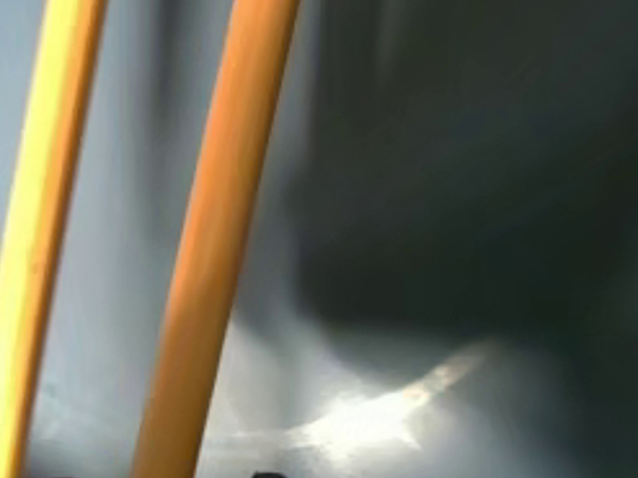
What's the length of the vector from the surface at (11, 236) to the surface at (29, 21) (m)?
Looks like 0.048 m.
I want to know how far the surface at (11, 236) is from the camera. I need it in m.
It's roughly 0.092 m from the lens.
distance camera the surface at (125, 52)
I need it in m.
About 0.122 m.
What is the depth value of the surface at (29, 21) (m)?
It's roughly 0.125 m from the lens.
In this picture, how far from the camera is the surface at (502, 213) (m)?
0.115 m or so.
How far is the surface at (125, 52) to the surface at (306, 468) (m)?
About 0.067 m apart.
